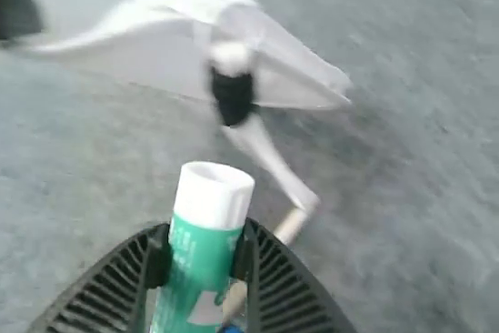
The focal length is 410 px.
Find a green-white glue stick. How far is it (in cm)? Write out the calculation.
Location: (195, 267)
Opposite edges: (170, 271), (228, 283)
Apparent size = √((228 − 170)² + (283 − 271)²) = 59 px
True size ≈ 1.8 cm
Distance = focal length × true size / apparent size = 410 × 1.8 / 59 = 12.5 cm
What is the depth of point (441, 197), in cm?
28.3
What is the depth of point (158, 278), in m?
0.121
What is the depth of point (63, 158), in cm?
35.5
